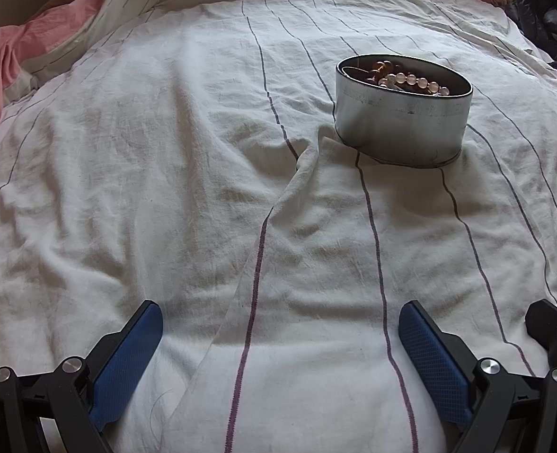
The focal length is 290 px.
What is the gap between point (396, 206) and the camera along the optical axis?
0.142 metres

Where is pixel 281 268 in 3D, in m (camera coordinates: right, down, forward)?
(0.001, 0.017, 0.118)

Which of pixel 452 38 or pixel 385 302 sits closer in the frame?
pixel 385 302

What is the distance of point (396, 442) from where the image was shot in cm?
6.1

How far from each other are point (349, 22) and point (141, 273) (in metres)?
0.526

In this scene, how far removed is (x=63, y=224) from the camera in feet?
0.424

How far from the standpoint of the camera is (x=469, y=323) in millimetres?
99

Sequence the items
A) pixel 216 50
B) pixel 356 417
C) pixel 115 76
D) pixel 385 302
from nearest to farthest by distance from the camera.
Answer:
pixel 356 417 < pixel 385 302 < pixel 115 76 < pixel 216 50

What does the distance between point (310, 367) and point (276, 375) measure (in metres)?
0.013

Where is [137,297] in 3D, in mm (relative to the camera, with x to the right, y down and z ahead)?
(-57, 29, 105)

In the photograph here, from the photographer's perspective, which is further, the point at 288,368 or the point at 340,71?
the point at 340,71

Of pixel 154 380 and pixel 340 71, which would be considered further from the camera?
pixel 340 71

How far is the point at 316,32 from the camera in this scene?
0.367 m

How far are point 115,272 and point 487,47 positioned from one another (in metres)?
0.717

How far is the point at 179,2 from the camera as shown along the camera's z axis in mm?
557

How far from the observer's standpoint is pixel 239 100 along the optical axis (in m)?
0.200

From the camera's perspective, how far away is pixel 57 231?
0.127 m

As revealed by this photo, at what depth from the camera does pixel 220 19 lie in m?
0.445

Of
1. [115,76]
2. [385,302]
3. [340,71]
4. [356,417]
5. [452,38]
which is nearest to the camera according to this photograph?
[356,417]

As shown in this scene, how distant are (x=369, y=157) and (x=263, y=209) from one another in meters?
0.082

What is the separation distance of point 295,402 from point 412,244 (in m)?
0.089

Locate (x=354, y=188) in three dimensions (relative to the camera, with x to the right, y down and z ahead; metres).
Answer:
(0.040, -0.020, 0.150)

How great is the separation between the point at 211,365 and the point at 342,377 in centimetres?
4.3
